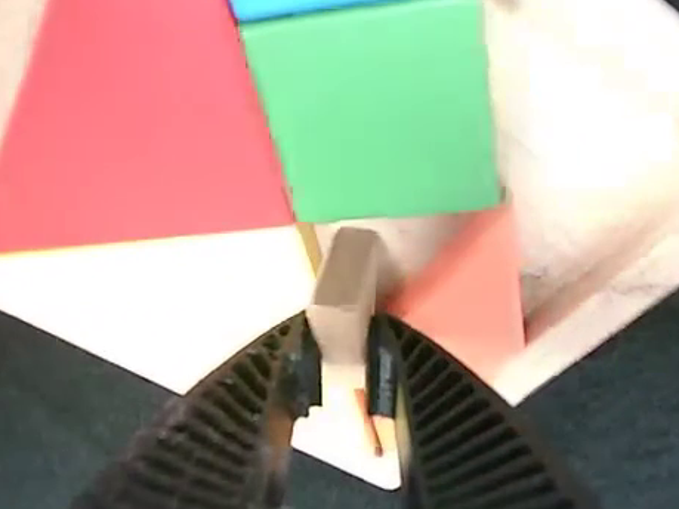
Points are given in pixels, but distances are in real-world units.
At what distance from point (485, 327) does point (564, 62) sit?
5.4 centimetres

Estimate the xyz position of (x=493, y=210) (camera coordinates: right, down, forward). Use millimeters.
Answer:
(28, -8, 118)

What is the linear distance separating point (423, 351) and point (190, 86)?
0.198 feet

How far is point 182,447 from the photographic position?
0.096m

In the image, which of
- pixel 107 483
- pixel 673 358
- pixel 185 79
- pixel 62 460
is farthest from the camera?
pixel 62 460

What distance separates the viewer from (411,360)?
0.379ft

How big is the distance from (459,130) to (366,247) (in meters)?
0.032

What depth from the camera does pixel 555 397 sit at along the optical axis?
0.151 metres

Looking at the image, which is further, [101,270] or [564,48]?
[101,270]

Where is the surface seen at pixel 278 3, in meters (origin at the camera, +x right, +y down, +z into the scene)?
(-0.009, -0.037, 0.101)

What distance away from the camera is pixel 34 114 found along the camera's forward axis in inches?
4.82

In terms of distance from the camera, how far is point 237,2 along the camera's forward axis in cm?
10.2

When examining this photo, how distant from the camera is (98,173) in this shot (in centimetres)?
12.8

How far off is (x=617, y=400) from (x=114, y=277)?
11.5cm

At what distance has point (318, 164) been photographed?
116 mm

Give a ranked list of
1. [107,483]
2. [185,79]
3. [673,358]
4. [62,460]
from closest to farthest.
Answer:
[107,483], [185,79], [673,358], [62,460]

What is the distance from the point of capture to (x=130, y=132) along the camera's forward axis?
0.399ft

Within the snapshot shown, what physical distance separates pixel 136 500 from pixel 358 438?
0.085m

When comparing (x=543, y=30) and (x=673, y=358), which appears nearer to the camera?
(x=543, y=30)

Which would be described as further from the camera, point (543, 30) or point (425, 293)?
point (425, 293)

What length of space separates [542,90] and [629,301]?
1.83 inches

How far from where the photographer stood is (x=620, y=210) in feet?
0.384

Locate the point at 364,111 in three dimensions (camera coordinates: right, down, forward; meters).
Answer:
(0.004, -0.023, 0.108)
